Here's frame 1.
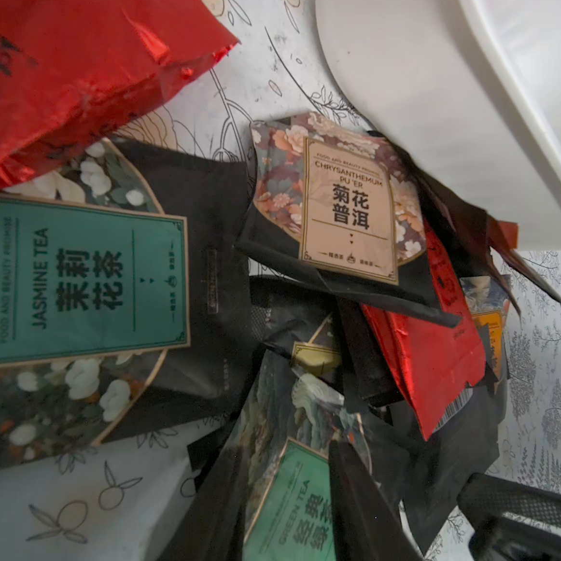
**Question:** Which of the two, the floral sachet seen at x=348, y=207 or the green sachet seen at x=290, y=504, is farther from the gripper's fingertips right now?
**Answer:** The floral sachet.

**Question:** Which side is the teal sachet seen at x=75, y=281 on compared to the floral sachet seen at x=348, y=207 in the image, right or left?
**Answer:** Left.

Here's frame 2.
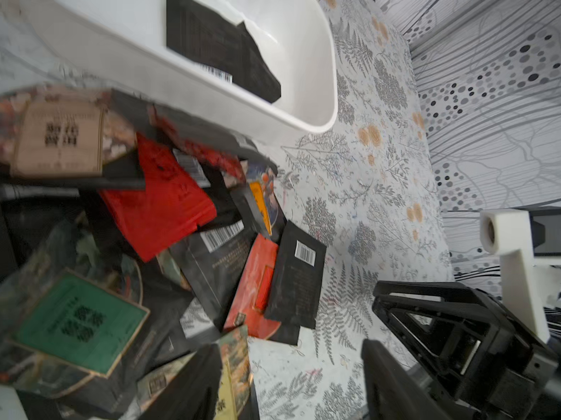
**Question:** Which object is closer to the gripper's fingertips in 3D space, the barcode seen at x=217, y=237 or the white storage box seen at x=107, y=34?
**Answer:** The barcode.

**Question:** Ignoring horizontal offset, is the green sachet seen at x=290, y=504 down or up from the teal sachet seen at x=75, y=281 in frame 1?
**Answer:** Down.

